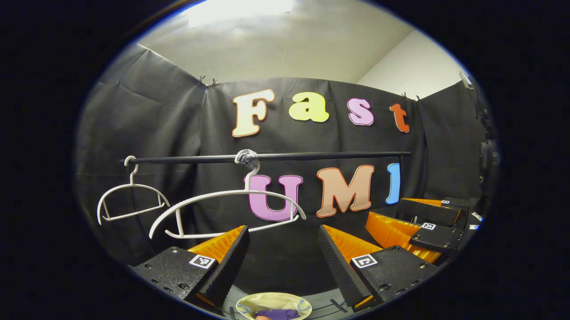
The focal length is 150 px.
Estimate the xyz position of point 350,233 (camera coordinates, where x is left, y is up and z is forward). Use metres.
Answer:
(-0.362, -0.450, 0.640)

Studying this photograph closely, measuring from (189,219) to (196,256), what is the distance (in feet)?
2.63

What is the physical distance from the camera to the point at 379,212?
0.64 metres

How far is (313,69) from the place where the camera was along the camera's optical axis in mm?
1580

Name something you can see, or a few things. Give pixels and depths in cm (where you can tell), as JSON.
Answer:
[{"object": "rail", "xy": [311, 156], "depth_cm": 28.5}, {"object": "laundry hamper", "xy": [246, 304]}, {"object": "purple clothes", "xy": [277, 314]}]

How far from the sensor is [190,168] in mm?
656

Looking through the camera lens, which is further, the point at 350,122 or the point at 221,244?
the point at 350,122

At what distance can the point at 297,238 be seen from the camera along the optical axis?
645 mm

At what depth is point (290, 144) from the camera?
716mm

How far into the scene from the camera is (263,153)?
0.72 metres

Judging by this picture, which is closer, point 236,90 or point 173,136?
point 173,136

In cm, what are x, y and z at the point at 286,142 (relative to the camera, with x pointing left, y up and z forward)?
(-0.7, 11.8, 71.9)

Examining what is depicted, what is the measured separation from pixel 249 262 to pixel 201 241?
13.02 inches

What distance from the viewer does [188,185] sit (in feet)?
2.09

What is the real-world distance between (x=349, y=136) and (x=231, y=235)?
754mm

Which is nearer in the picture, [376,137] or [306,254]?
[306,254]

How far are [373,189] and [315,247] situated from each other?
1.578 ft

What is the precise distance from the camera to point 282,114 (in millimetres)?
737
